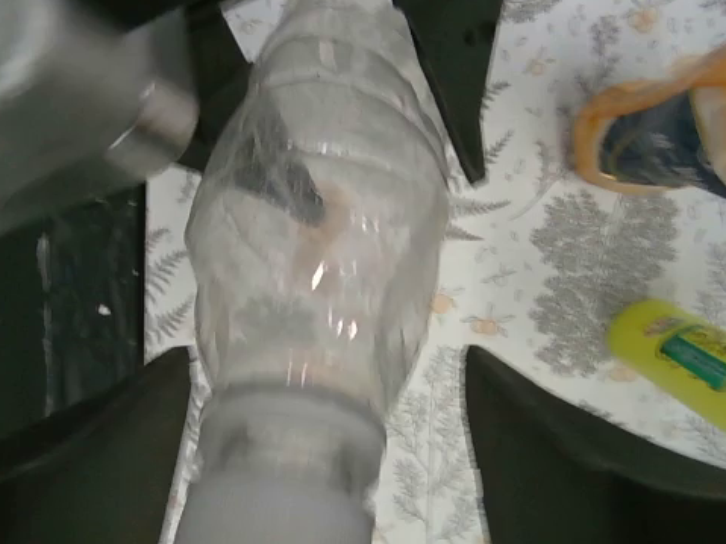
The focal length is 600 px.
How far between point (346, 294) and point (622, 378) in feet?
1.156

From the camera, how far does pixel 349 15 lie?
0.151 m

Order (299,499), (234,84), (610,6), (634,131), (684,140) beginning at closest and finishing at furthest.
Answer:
(299,499) → (234,84) → (684,140) → (634,131) → (610,6)

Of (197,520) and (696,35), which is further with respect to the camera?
(696,35)

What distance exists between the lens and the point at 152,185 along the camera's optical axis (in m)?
0.384

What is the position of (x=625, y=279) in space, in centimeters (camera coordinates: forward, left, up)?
(38.7, -16.7, -0.5)

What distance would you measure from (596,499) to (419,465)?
1.150ft

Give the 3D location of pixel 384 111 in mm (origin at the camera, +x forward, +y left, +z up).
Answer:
(122, -4, 33)

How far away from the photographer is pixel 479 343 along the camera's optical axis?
1.298 ft

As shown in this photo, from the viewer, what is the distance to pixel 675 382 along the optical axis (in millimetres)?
309

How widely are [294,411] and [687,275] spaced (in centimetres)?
36.7

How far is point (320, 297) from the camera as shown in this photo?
0.096 metres

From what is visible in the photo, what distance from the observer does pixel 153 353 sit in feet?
1.321

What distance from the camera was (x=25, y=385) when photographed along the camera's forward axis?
1.345 feet

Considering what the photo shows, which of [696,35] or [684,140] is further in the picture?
[696,35]

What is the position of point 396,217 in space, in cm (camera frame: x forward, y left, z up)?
(10.5, -0.6, 1.0)

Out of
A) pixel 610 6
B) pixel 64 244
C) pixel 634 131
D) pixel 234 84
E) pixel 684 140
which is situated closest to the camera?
pixel 234 84

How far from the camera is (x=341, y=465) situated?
0.286ft

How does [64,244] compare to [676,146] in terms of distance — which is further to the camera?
[64,244]

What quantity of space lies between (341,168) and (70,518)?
69 millimetres

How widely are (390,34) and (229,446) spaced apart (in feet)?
0.362

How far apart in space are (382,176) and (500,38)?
297mm

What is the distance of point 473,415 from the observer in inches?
5.57
